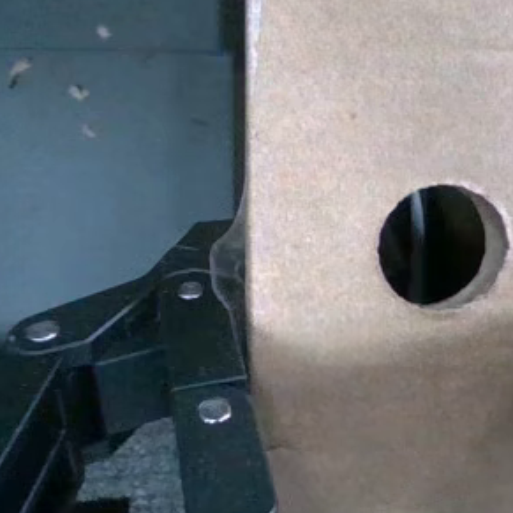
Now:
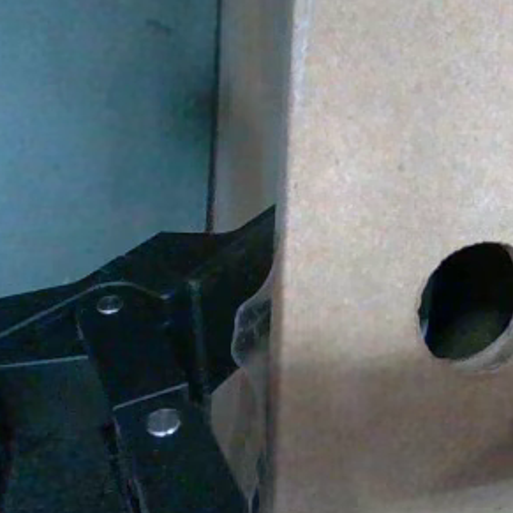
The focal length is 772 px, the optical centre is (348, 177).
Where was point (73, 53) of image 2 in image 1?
[151, 141]
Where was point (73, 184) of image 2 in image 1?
[154, 218]
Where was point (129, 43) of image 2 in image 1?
[183, 132]
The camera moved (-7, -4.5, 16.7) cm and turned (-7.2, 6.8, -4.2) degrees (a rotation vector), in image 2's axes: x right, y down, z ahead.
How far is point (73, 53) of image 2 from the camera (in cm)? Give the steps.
Match in image 1: (151, 141)
Lens distortion: small
Corrected for the turn = (151, 141) rotated by (7.2, -6.8, 4.2) degrees = (53, 21)
Shift in y = 21 - 53 = -32 px
Pixels from centre = 21 - 177 = -156 px
Depth = (focal length * move down - pixels from centre * move ahead) / shift = (772 * (-4.5) - (-156) * 16.7) / (-32) = (-3474 - (-2605.2)) / (-32) = -868.8 / (-32) = 27.1 cm
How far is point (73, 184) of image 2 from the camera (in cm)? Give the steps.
Match in image 1: (154, 218)
Lens distortion: small
Corrected for the turn = (154, 218) rotated by (7.2, -6.8, 4.2) degrees = (53, 102)
Shift in y = 102 - 184 = -82 px
Pixels from centre = 102 - 177 = -75 px
Depth = (focal length * move down - pixels from centre * move ahead) / shift = (772 * (-4.5) - (-75) * 16.7) / (-82) = (-3474 - (-1252.5)) / (-82) = -2221.5 / (-82) = 27.1 cm
